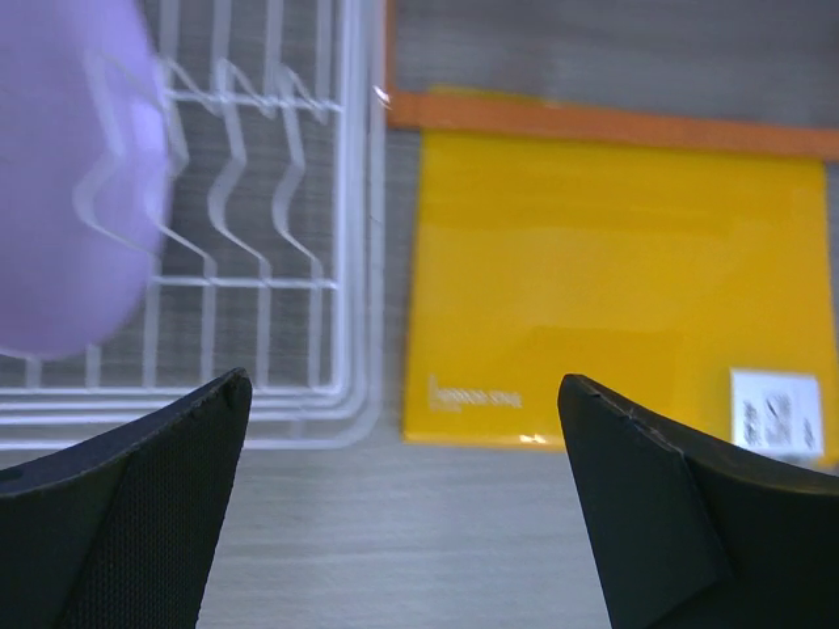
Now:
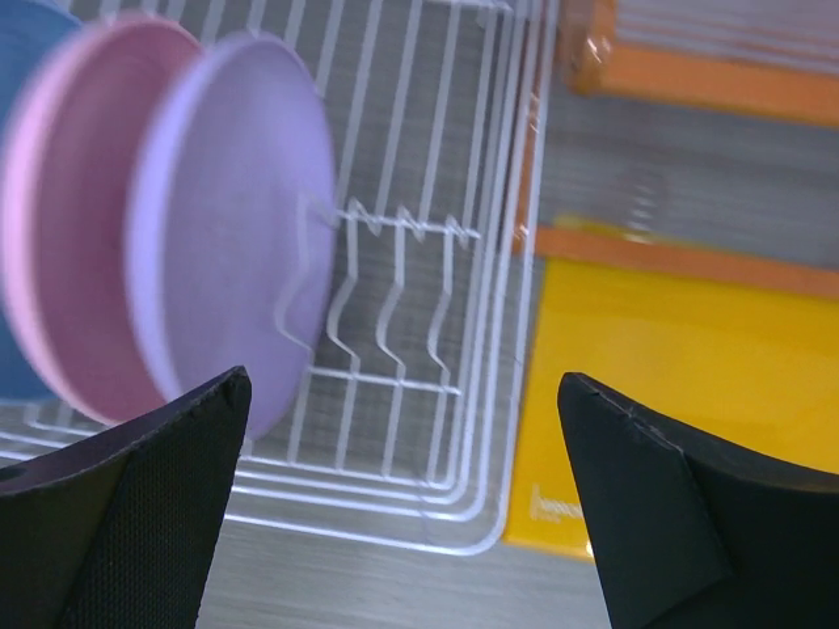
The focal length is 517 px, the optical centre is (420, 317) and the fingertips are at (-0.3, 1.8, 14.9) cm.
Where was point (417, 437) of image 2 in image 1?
[295, 343]
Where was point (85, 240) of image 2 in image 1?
out of view
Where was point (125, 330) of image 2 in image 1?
out of view
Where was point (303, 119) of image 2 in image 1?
out of view
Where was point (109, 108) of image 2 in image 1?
out of view
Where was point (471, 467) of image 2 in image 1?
[358, 367]
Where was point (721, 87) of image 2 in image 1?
out of view
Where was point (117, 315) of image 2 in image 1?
out of view
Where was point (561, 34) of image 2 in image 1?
out of view
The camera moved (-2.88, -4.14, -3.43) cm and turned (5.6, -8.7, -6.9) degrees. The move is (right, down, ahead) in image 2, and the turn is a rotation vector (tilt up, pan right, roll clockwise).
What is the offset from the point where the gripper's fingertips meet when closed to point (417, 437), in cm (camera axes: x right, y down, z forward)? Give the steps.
Match in image 1: (295, 343)
Lens distortion: small
With the camera's turn undone = (295, 343) rotated by (-5.6, 8.7, 6.9) degrees = (370, 382)
Parallax in y = 382 − 437 = -55 px
Pixels from centre = 382 − 317 = 65 px
Depth = (focal length × move down − pixels from centre × move ahead) / parallax = (517 × (-4.14) − 65 × (-3.43)) / (-55) = (-2140.38 − (-222.95)) / (-55) = -1917.43 / (-55) = 34.9 cm
Right of the camera = (x − centre x) × depth / focal length = (417 − 420) × 34.9 / 517 = -0.2 cm
Down from the camera = (y − centre y) × depth / focal length = (437 − 317) × 34.9 / 517 = 8.1 cm
Offset = (right, down, depth) − fingertips = (-0.2, 8.1, 34.9) − (-0.3, 1.8, 14.9) = (0.1, 6.3, 20.0) cm
If I closed now, would that point be between the fingertips? no
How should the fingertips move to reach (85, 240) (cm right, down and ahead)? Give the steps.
Match in image 1: out of view, so can't triangulate
Depth ≈ 20.2 cm
Right of the camera ≈ -13.3 cm
Down from the camera ≈ -3.1 cm
Offset = (right, down, depth) − fingertips = (-13.3, -3.1, 20.2) − (-0.3, 1.8, 14.9) = (-13.0, -4.9, 5.3) cm
If I closed now, would that point be between the fingertips? no
